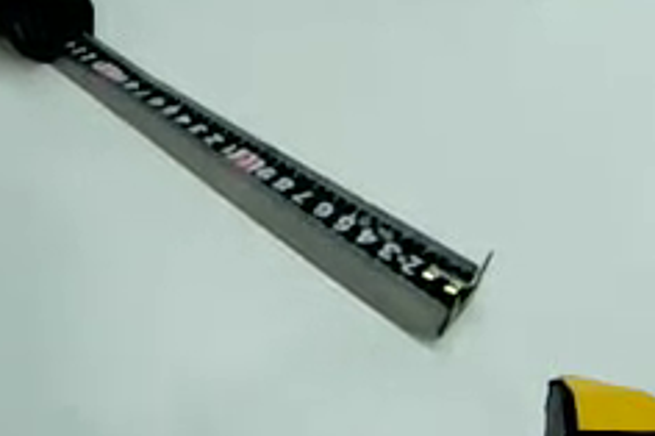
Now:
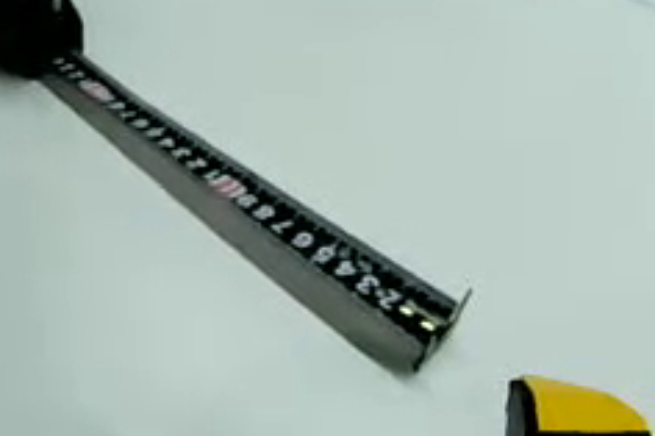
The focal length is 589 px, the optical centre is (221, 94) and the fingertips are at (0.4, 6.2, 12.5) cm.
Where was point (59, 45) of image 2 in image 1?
[71, 29]
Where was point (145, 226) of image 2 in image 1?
[160, 204]
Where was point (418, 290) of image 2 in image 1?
[440, 255]
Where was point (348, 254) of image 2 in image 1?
[368, 222]
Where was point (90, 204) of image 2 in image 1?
[103, 183]
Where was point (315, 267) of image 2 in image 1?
[336, 236]
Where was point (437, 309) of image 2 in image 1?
[459, 273]
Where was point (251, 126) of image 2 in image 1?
[265, 102]
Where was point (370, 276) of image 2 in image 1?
[391, 243]
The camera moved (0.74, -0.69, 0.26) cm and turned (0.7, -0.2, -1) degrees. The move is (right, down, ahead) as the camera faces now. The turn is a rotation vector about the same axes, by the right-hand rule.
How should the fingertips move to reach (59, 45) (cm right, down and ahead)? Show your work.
Same point in image 1: (71, 29)
Lens distortion: small
Without the rotation = (71, 29) rotated by (-0.7, 0.2, 1) degrees = (74, 34)
Disparity in x = 74 - 59 = 15 px
Pixels from centre = 74 - 221 = -147 px
Depth = (focal length * move right - pixels from centre * move ahead) / disparity = (589 * 0.74 - (-147) * 0.26) / 15 = (435.86 - (-38.22)) / 15 = 474.08 / 15 = 31.6 cm
Right of the camera ~ -8.9 cm
Down from the camera ~ -2.7 cm
Offset = (right, down, depth) - fingertips = (-8.9, -2.7, 31.6) - (0.4, 6.2, 12.5) = (-9.3, -8.9, 19.1) cm
Is that point where the fingertips would close? no
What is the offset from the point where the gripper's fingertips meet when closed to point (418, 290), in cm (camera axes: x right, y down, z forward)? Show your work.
Same point in image 1: (440, 255)
Lens distortion: too large to triangulate
Depth ~ 17.9 cm
Right of the camera ~ 6.5 cm
Down from the camera ~ 6.5 cm
Offset = (right, down, depth) - fingertips = (6.5, 6.5, 17.9) - (0.4, 6.2, 12.5) = (6.1, 0.3, 5.4) cm
Is that point where the fingertips would close? no
